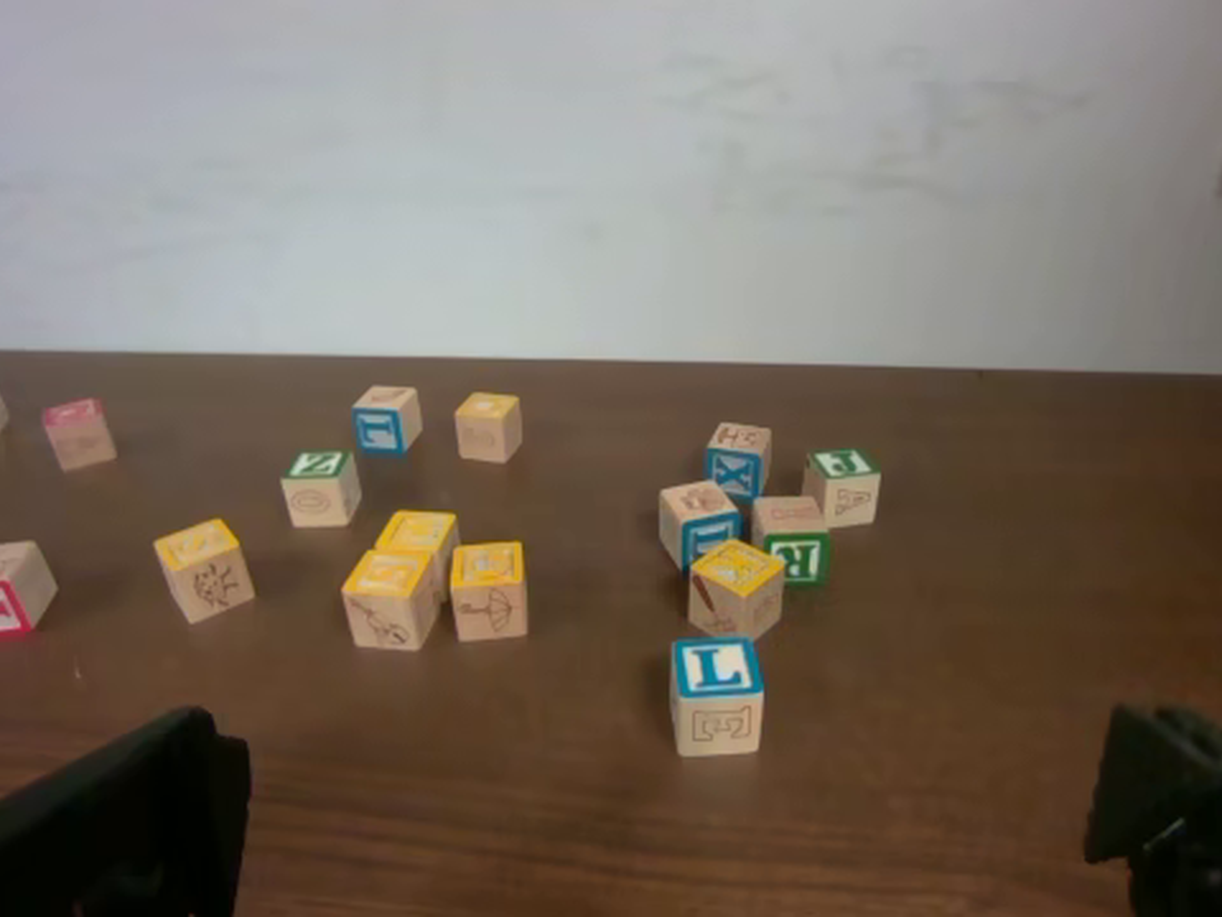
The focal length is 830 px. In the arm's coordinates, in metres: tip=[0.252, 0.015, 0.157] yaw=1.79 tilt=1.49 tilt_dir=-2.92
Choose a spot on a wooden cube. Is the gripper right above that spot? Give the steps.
Wooden cube: at (204, 561)
Where the gripper would land: below the image
Offset right in the image ~ -0.199 m
Offset up in the image ~ 0.235 m
Image right, in the arm's axes = (cos(yaw), sin(yaw)) = (cos(1.79), sin(1.79)) = (-0.217, 0.976)
Image up, in the arm's axes = (-sin(yaw), cos(yaw)) = (-0.976, -0.217)
Move = offset right * image right + offset up * image up = -0.199 * (-0.217, 0.976) + 0.235 * (-0.976, -0.217) = (-0.186, -0.245) m
New position = tip + move = (0.252, 0.015) + (-0.186, -0.245) = (0.066, -0.230) m
Distance to move = sqrt((-0.186)**2 + (-0.245)**2) = 0.308 m
Lined up (within 0.02 m)? 0.308 >= 0.02, so no
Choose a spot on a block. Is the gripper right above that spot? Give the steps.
Block: at (719, 691)
Where the gripper would land: below the image
Offset right in the image ~ 0.026 m
Offset up in the image ~ 0.151 m
Image right, in the arm's axes = (cos(yaw), sin(yaw)) = (cos(1.79), sin(1.79)) = (-0.217, 0.976)
Image up, in the arm's axes = (-sin(yaw), cos(yaw)) = (-0.976, -0.217)
Move = offset right * image right + offset up * image up = 0.026 * (-0.217, 0.976) + 0.151 * (-0.976, -0.217) = (-0.153, -0.007) m
New position = tip + move = (0.252, 0.015) + (-0.153, -0.007) = (0.099, 0.008) m
Distance to move = sqrt((-0.153)**2 + (-0.007)**2) = 0.153 m
Lined up (within 0.02 m)? 0.153 >= 0.02, so no
